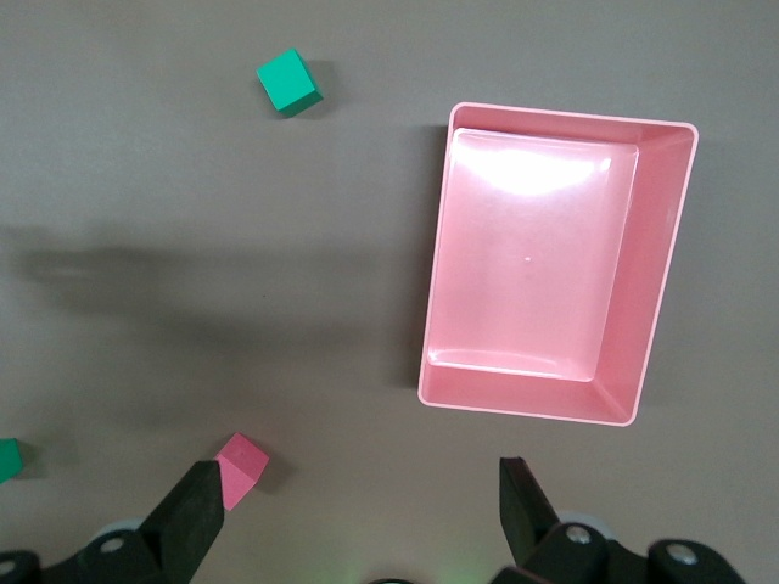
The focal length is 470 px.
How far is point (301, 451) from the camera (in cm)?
66.4
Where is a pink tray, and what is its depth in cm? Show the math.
Position in the image: (663, 274)
Opposite edges: (540, 416), (575, 113)
Size in the image = sqrt((575 - 540)^2 + (416 - 113)^2) = 305 px
Actual size ≈ 32.9 cm
Depth = focal length * actual size / size in the image = 470 * 32.9 / 305 = 50.7 cm
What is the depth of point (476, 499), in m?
0.665
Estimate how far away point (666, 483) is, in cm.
64.2
